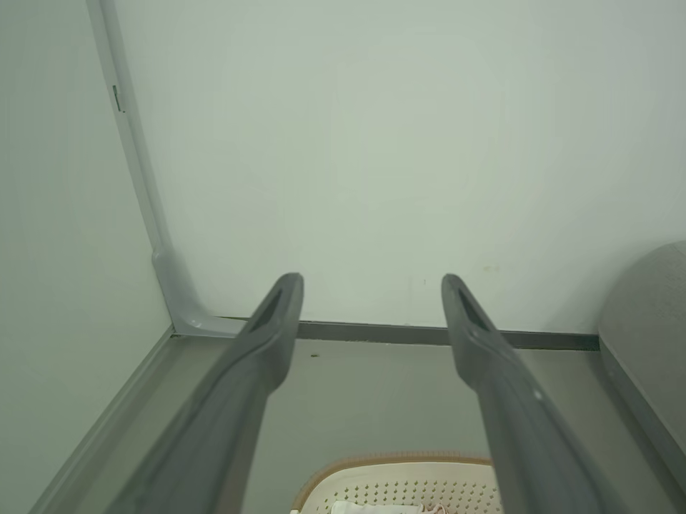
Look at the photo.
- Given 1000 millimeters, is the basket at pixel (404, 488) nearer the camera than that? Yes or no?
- yes
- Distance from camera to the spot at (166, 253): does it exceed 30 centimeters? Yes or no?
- yes
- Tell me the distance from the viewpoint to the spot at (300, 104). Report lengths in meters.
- ~0.560 meters
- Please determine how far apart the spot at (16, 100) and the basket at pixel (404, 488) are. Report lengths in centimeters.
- ~65.8 centimeters
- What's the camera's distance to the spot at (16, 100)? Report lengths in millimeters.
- ~401 millimeters
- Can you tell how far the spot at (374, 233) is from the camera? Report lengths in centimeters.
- ~65.9 centimeters
